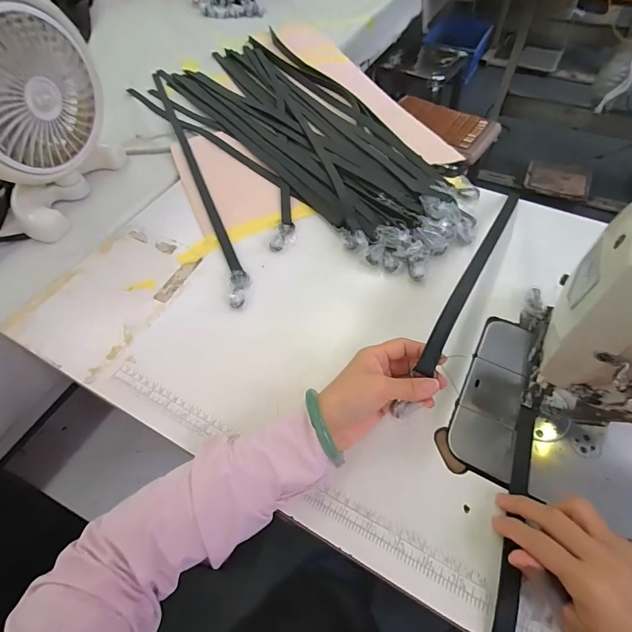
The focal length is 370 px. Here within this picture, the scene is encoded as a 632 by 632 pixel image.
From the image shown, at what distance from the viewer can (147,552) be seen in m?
0.272

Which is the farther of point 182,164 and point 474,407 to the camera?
point 182,164

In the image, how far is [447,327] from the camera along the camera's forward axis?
1.101 ft

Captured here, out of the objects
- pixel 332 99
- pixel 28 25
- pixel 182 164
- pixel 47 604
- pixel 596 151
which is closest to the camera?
pixel 47 604

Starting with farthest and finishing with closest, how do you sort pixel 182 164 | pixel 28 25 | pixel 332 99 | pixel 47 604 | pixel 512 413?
pixel 332 99 → pixel 182 164 → pixel 28 25 → pixel 512 413 → pixel 47 604

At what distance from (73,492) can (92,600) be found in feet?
1.327

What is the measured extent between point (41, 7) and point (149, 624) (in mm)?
667

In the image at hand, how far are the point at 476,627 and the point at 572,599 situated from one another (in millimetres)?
72

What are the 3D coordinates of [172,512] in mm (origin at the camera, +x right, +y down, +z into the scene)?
(-110, 150, 285)

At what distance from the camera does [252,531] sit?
1.022 feet

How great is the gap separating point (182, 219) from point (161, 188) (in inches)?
3.78

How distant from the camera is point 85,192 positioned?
598 mm

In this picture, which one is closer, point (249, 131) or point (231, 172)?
point (231, 172)

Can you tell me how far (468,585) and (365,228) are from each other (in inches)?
15.70

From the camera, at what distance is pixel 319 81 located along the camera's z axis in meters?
0.785

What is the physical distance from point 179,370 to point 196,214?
25.7 cm

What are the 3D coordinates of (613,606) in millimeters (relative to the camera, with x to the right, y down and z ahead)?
(197, 192, 247)

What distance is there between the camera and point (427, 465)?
1.142 feet

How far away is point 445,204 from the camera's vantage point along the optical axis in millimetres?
497

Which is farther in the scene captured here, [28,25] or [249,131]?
[249,131]

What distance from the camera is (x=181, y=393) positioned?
1.294 ft

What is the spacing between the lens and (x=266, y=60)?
0.865 m

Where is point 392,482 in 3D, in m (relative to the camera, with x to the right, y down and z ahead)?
(0.071, 0.154, 0.343)
